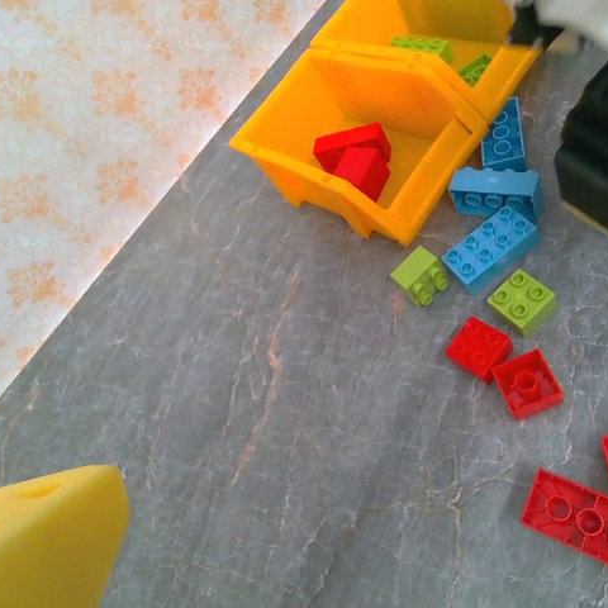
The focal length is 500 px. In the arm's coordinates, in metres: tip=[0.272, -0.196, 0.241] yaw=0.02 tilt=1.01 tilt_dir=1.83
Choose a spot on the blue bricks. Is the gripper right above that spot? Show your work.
Blue bricks: at (498, 241)
Where the gripper would land: (521, 551)
Error right in the picture ≈ 0.017 m, after correcting for the viewing angle (in raw pixels, the point is left of the landing spot)
Error up in the picture ≈ 0.197 m
Picture right, in the arm's axes = (cos(yaw), sin(yaw)) = (cos(0.02), sin(0.02)) = (1.000, 0.020)
Picture up, in the arm's axes = (-sin(yaw), cos(yaw)) = (-0.020, 1.000)
Move = error right × picture right + error up × picture up = 0.017 × (1.000, 0.020) + 0.197 × (-0.020, 1.000) = (0.013, 0.197) m
Goal = tip + move = (0.272, -0.196) + (0.013, 0.197) = (0.285, 0.001) m
Length of the move = √(0.013² + 0.197²) = 0.197 m
Lined up (within 0.02 m)? 0.197 ≥ 0.02, so no
